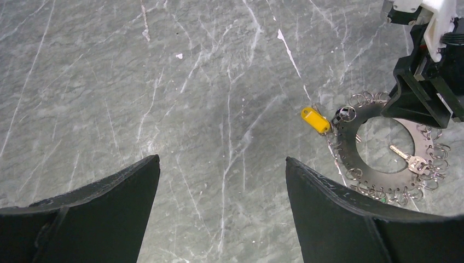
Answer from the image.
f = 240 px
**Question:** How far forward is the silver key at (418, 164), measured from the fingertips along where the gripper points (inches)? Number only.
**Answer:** 4.0

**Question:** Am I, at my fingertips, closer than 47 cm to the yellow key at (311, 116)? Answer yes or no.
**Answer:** Yes.

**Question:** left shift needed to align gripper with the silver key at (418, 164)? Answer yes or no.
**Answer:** No.

